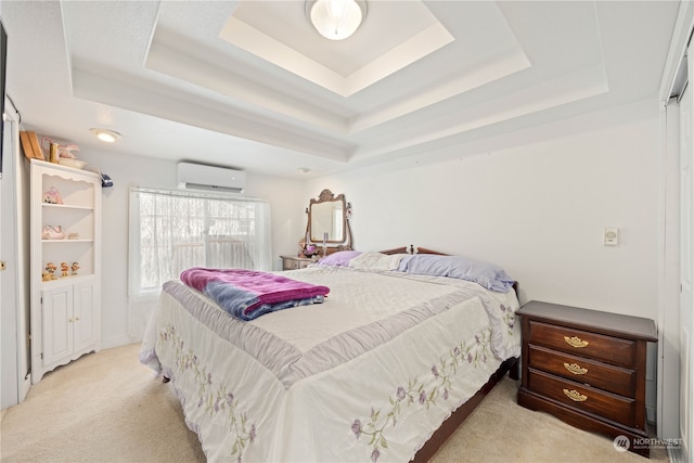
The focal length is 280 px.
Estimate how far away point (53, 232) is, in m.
2.633
